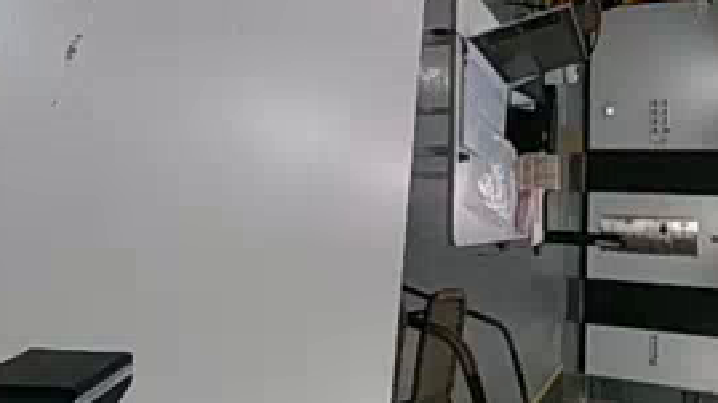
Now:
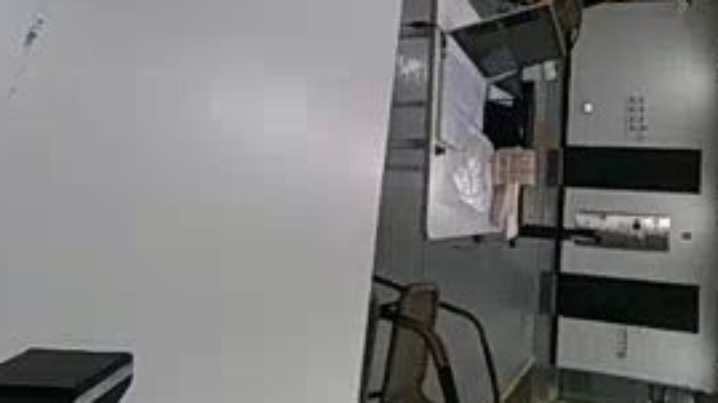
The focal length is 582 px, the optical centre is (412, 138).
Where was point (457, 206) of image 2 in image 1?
[482, 213]
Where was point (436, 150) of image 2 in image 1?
[460, 157]
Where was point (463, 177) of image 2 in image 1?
[487, 183]
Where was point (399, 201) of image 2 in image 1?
[425, 209]
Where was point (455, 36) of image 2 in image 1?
[475, 42]
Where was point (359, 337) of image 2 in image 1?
[390, 346]
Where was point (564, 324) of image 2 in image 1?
[592, 330]
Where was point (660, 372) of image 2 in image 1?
[693, 379]
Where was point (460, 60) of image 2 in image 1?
[481, 66]
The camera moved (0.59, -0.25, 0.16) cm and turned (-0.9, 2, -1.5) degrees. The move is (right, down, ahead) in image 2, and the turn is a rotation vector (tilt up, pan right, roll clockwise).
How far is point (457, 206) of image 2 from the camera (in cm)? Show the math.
In image 1: (482, 213)
Lens distortion: small
Corrected for the turn = (482, 213) rotated by (0.9, -2, 1.5) degrees = (460, 205)
Parallax in x = 460 - 457 = 3 px, too small to triangulate
Estimated depth ≈ 142.8 cm
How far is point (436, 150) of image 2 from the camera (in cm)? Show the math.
In image 1: (460, 157)
Lens distortion: small
Corrected for the turn = (460, 157) rotated by (0.9, -2, 1.5) degrees = (439, 149)
Parallax in x = 439 - 436 = 3 px, too small to triangulate
Estimated depth ≈ 124.7 cm
